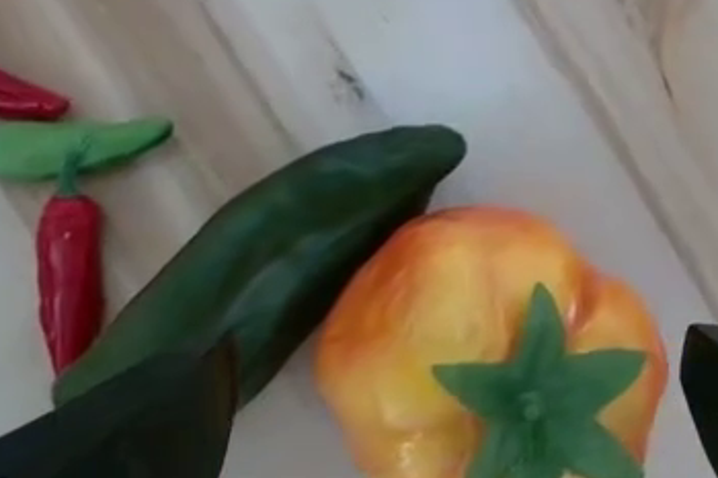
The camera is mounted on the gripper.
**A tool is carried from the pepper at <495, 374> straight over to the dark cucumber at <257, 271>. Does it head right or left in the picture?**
Left.

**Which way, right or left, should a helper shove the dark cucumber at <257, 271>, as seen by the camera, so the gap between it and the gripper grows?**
Left.

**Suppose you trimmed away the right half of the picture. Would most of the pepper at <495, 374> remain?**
No.

